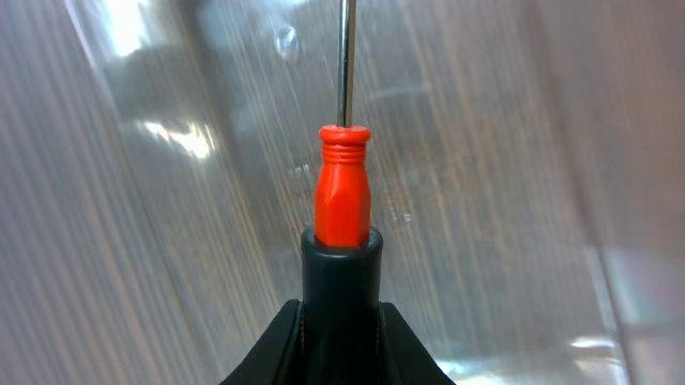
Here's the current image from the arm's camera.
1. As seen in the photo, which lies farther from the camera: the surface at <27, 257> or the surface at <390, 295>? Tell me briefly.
The surface at <27, 257> is more distant.
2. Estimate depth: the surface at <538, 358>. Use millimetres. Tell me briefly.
Roughly 134 millimeters from the viewpoint.
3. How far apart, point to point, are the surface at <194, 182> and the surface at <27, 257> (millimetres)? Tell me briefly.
Straight line: 94 millimeters.
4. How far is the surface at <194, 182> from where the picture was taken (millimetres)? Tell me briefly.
It's 142 millimeters away.
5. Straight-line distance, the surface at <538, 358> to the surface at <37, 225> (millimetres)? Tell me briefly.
Roughly 221 millimeters in a straight line.
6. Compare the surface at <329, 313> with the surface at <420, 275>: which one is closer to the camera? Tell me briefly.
the surface at <329, 313>
